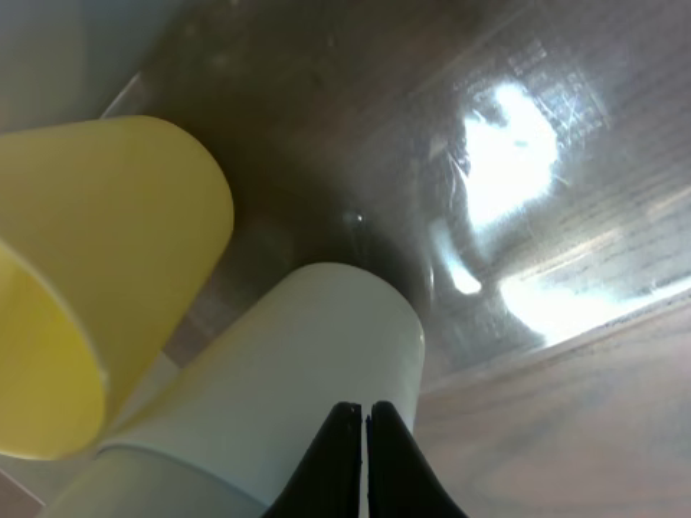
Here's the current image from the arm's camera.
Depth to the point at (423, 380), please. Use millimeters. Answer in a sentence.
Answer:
Along the camera's viewing axis, the point at (423, 380) is 188mm out.
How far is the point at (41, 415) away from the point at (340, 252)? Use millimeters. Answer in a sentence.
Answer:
The distance separating the point at (41, 415) and the point at (340, 252) is roughly 99mm.
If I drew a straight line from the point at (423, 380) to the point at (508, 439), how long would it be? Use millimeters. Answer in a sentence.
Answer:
The distance from the point at (423, 380) to the point at (508, 439) is 46mm.
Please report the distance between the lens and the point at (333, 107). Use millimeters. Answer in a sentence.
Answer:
From the lens, the point at (333, 107) is about 143mm away.
